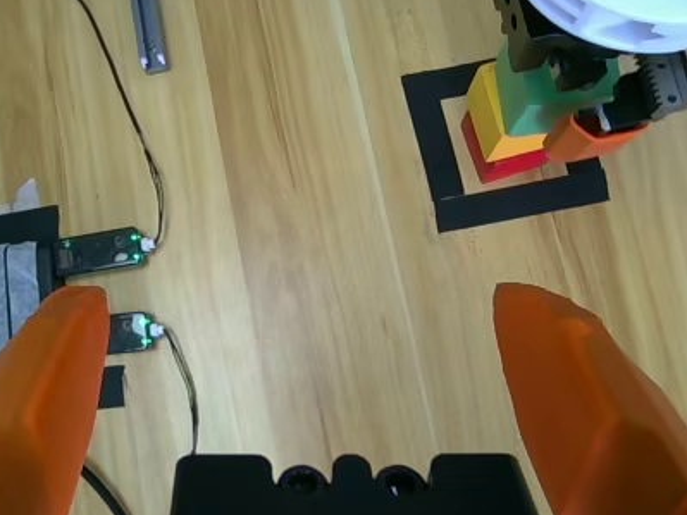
farther one between the spot at pixel (x=42, y=324) and the spot at pixel (x=641, y=295) = The spot at pixel (x=641, y=295)
distance camera to the spot at pixel (x=627, y=307) = 40 cm
the spot at pixel (x=641, y=295) ↔ the spot at pixel (x=465, y=328) distance = 10 cm
viewer distance to the spot at pixel (x=451, y=448) = 39 cm
the spot at pixel (x=648, y=145) depth (from camera) = 42 cm
